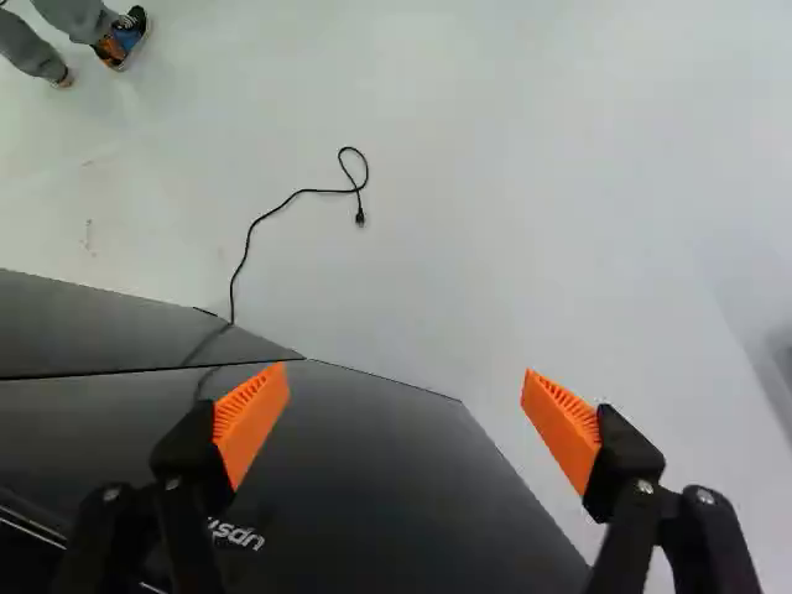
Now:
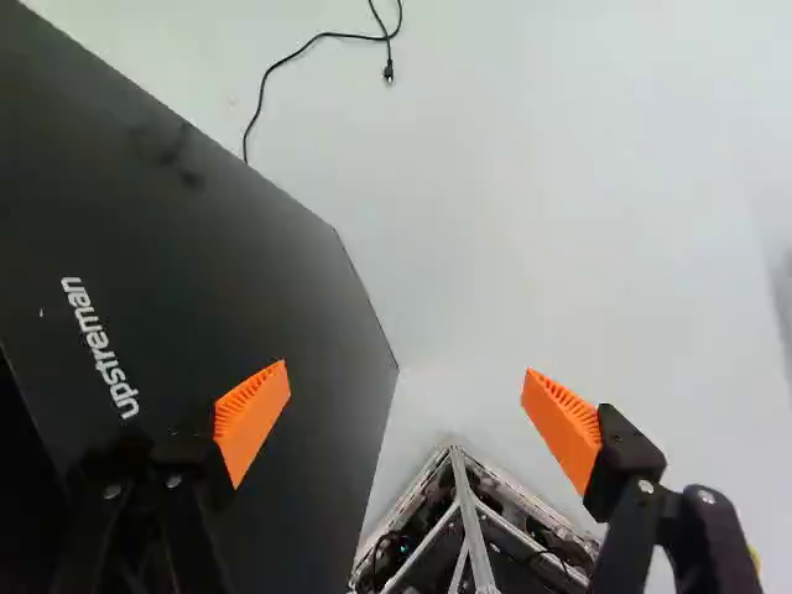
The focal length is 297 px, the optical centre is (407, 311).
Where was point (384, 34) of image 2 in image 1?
[353, 186]
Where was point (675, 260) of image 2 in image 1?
[655, 361]
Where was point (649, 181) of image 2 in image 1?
[611, 288]
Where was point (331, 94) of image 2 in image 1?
[309, 240]
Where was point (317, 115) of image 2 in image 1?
[298, 259]
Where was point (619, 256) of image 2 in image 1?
[598, 363]
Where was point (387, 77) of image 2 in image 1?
[359, 221]
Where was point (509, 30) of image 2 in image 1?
[461, 173]
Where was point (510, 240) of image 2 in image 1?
[489, 357]
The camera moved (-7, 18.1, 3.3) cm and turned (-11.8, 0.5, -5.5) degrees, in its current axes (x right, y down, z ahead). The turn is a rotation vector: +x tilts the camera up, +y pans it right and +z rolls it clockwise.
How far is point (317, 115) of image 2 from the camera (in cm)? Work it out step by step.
Same point in image 1: (298, 259)
Lens distortion: small
Corrected for the turn = (298, 259) rotated by (11.8, -0.5, 5.5) degrees = (297, 181)
Parallax in y = 181 - 115 = 66 px
Pixels from centre = 181 - 311 = -130 px
Depth = (focal length · move down - pixels from centre · move ahead) / parallax = (297 · 18.1 - (-130) · 3.3) / 66 = (5375.7 - (-429)) / 66 = 5804.7 / 66 = 88.0 cm
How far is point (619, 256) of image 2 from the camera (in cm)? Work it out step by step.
Same point in image 1: (598, 363)
Lens distortion: small
Corrected for the turn = (598, 363) rotated by (11.8, -0.5, 5.5) degrees = (588, 319)
Parallax in y = 319 - 256 = 63 px
Pixels from centre = 319 - 311 = 8 px
Depth = (focal length · move down - pixels from centre · move ahead) / parallax = (297 · 18.1 - 8 · 3.3) / 63 = (5375.7 - 26.4) / 63 = 5349.3 / 63 = 84.9 cm
